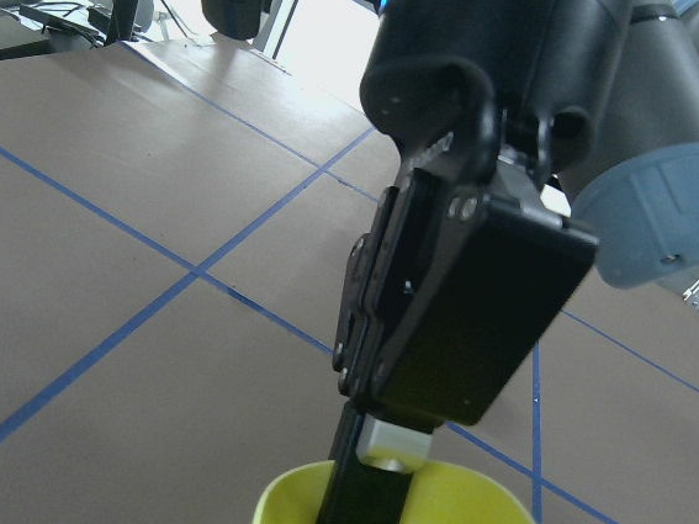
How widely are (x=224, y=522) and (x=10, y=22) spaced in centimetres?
93.6

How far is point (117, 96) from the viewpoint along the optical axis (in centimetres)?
81.1

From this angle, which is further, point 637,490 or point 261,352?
point 637,490

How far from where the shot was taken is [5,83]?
70.5cm

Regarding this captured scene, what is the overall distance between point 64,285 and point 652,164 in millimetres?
453

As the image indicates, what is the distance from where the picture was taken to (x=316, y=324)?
60.8cm

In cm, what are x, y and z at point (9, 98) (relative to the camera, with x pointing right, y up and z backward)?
(-40.8, 19.7, -68.4)

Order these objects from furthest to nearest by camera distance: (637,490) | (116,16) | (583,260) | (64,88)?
(116,16)
(64,88)
(637,490)
(583,260)

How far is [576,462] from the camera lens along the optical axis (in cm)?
62.5

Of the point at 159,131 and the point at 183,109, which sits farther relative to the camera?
the point at 183,109

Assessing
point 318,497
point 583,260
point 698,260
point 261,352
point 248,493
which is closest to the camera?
point 583,260

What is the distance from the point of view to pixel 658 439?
744mm

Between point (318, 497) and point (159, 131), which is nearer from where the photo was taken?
point (318, 497)

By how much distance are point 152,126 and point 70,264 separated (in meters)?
0.336

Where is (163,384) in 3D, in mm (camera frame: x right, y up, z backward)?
(-149, -98, -457)

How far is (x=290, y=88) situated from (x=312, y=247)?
0.573 meters

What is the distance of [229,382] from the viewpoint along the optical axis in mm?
490

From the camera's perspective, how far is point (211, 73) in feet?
3.451

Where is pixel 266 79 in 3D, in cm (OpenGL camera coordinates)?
(-16.7, 36.9, -116.0)

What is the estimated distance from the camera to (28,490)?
1.140 feet

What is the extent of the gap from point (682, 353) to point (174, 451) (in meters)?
0.941

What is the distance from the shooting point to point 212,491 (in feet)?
1.322

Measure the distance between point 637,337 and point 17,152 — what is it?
3.157ft
